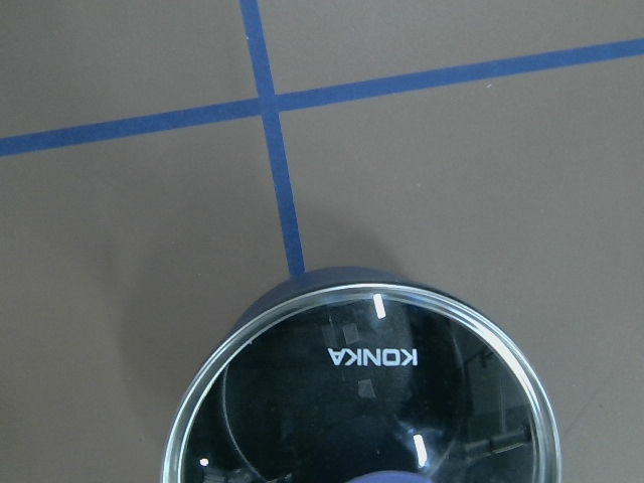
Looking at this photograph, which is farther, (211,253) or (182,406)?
(211,253)

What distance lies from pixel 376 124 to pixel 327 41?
5.6cm

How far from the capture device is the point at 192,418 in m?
0.205

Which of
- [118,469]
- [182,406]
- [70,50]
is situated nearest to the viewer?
[182,406]

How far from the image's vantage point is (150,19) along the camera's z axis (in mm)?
265

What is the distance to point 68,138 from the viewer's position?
10.52 inches

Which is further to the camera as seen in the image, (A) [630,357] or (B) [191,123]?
(A) [630,357]

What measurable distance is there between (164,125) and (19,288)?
128 mm

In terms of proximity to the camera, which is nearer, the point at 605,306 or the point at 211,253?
the point at 211,253

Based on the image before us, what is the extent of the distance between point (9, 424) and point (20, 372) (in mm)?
33

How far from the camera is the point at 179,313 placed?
0.920ft

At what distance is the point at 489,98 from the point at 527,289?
0.398 ft

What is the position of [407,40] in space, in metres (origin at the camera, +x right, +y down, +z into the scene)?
(0.050, -0.120, 0.276)

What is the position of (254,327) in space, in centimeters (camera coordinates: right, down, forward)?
(-2.9, 3.6, 19.8)

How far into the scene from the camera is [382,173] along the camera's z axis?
28.2 cm

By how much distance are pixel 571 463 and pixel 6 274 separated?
372 mm

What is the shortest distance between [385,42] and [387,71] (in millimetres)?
17

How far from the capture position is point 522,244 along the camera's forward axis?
0.293 meters

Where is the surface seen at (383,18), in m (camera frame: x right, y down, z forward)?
(0.036, -0.132, 0.274)

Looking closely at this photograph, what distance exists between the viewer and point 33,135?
26.6cm

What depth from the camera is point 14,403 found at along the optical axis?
27.8 cm

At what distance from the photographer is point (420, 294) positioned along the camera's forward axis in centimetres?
21.0

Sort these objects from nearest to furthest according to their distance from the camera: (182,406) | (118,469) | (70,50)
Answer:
(182,406) < (70,50) < (118,469)
